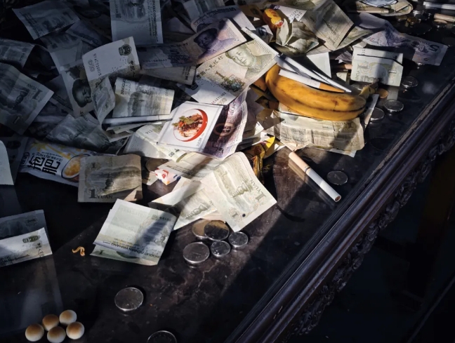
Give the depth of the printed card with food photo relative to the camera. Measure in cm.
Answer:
88.9
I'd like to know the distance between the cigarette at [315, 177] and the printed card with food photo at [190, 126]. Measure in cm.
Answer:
15.5
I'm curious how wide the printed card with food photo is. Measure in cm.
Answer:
5.6
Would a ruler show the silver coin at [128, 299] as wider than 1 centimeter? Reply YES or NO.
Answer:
YES.
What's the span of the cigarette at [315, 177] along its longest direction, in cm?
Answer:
7.7
